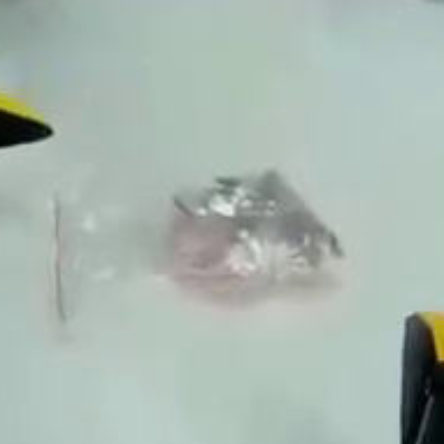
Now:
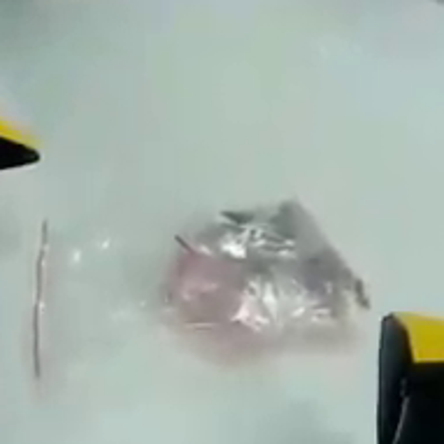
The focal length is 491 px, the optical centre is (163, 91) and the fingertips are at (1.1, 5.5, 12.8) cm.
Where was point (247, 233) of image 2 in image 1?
[236, 196]
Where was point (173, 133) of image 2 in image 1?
[166, 116]
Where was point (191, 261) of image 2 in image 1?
[187, 220]
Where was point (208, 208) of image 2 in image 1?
[201, 175]
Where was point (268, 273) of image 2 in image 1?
[254, 228]
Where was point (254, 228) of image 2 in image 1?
[241, 191]
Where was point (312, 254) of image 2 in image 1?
[290, 212]
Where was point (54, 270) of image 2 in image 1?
[67, 232]
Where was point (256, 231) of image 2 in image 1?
[243, 194]
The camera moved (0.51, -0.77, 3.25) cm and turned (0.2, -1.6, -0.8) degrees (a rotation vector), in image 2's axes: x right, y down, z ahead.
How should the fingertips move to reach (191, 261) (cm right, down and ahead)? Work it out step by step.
Match in image 1: (187, 220)
Lens distortion: too large to triangulate
Depth ≈ 20.0 cm
Right of the camera ≈ 1.2 cm
Down from the camera ≈ 7.3 cm
From the fingertips = (right, down, depth) - fingertips = (1.2, 7.3, 20.0) - (1.1, 5.5, 12.8) = (0.1, 1.8, 7.2) cm
Would the fingertips close on that exact spot? no
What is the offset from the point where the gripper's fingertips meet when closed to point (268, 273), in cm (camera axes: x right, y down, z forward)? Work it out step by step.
Match in image 1: (254, 228)
Lens distortion: too large to triangulate
Depth ≈ 18.3 cm
Right of the camera ≈ 4.2 cm
Down from the camera ≈ 7.3 cm
From the fingertips = (right, down, depth) - fingertips = (4.2, 7.3, 18.3) - (1.1, 5.5, 12.8) = (3.1, 1.8, 5.5) cm
Would the fingertips close on that exact spot? no
